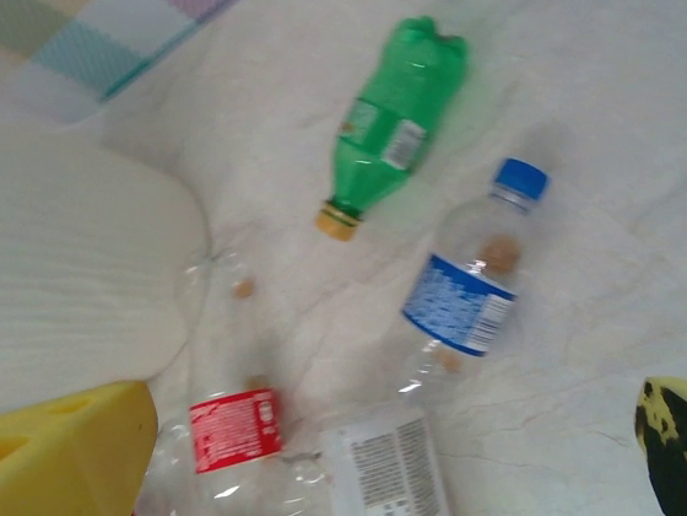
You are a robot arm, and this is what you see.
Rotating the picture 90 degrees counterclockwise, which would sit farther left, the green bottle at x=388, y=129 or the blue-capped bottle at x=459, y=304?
The green bottle
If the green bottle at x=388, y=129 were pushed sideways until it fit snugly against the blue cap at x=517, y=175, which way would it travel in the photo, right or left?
Right
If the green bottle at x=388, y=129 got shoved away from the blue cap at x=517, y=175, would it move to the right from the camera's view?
No
